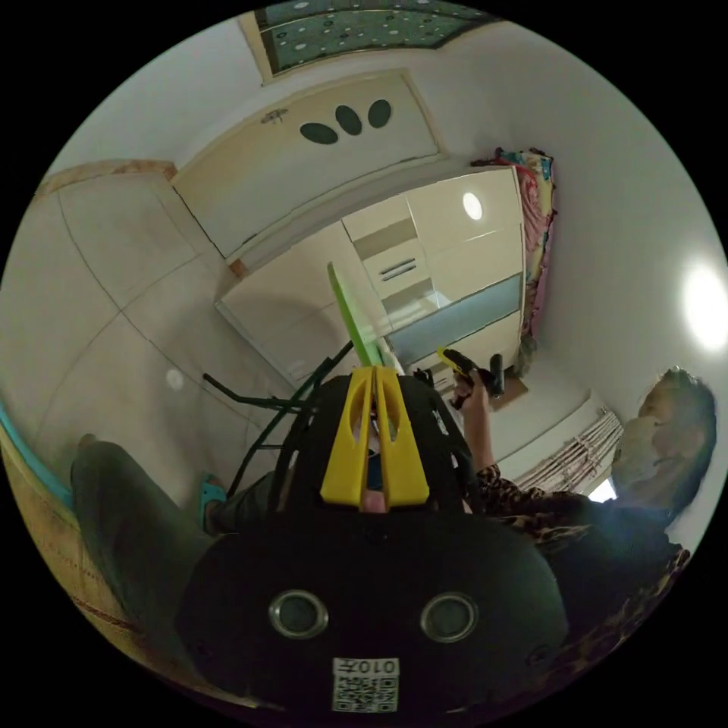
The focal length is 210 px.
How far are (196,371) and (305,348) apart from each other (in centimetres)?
88.3

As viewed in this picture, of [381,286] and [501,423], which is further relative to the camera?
[501,423]

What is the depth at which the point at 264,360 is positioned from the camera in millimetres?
1627

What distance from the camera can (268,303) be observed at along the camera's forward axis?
1325mm

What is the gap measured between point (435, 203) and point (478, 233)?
464 millimetres

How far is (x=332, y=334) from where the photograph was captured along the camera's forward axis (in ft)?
5.444

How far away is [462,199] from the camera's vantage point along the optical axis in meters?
1.127

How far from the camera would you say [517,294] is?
187.6cm

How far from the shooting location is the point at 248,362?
1409 mm

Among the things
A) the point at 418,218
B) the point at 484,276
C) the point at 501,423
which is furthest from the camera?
the point at 501,423

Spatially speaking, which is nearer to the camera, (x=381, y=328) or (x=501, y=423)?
(x=381, y=328)

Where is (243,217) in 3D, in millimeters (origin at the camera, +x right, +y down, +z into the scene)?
(-1010, -1265, 1301)

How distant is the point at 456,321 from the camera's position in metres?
1.923

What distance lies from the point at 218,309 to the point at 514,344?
3279 millimetres

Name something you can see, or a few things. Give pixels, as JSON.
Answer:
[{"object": "door", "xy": [303, 167]}]

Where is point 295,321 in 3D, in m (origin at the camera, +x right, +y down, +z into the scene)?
(-0.517, -0.369, 1.483)

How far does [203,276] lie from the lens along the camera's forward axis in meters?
1.164

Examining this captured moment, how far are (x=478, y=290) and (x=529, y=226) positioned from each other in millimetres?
838
